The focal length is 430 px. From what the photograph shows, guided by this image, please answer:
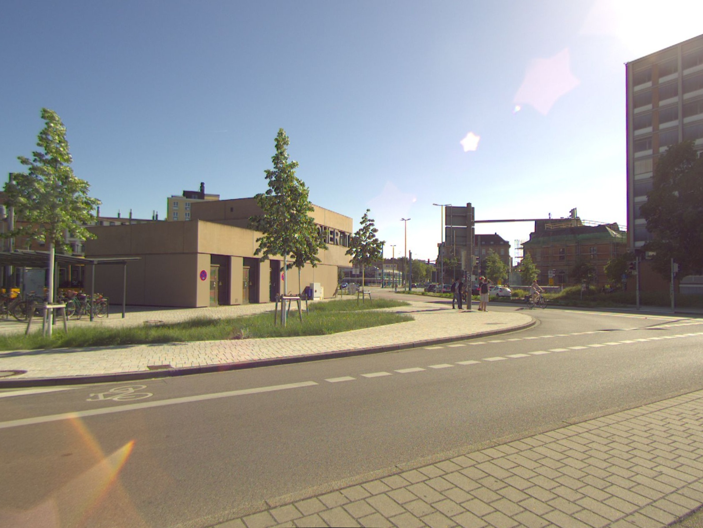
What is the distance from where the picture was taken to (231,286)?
25.6 meters

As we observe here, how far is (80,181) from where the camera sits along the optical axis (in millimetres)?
11336

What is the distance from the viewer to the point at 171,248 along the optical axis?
2352cm

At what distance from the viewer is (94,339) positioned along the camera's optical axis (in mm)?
10459

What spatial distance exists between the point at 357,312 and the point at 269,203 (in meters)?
5.69

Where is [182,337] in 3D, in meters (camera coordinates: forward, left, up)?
(10.99, 4.37, -1.81)

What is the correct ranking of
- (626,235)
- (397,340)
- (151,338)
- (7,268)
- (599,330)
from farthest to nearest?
(626,235) → (7,268) → (599,330) → (151,338) → (397,340)

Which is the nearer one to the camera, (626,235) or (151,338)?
(151,338)

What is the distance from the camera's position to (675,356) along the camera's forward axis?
27.3 feet

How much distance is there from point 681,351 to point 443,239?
18.0m

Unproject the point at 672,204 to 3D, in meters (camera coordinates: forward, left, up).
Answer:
(45.18, -32.44, 5.76)

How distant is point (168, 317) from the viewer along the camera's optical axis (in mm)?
16862

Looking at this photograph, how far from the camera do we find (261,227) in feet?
44.5

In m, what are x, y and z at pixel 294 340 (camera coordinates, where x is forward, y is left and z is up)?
(10.12, 1.35, -1.72)

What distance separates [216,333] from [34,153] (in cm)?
661

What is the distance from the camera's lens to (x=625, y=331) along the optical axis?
502 inches

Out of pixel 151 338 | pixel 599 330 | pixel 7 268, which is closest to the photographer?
pixel 151 338

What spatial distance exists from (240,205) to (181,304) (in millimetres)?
11645

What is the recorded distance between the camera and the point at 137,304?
22973mm

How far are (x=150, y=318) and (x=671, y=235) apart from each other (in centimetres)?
4768

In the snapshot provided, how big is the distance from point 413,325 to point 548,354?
538 centimetres

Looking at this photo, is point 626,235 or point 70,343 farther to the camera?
point 626,235

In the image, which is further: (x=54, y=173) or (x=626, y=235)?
(x=626, y=235)
